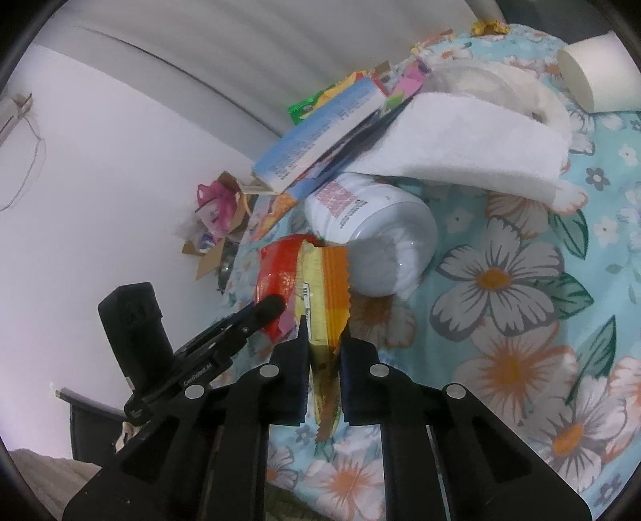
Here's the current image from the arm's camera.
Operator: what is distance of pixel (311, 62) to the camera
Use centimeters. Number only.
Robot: 77.5
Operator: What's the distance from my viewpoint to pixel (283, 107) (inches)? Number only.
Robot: 38.6
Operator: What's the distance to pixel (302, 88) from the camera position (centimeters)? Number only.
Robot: 89.5
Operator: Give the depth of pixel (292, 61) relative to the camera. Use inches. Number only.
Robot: 30.1
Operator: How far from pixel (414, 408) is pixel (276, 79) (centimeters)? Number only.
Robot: 119.4
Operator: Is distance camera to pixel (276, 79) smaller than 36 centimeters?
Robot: Nope.
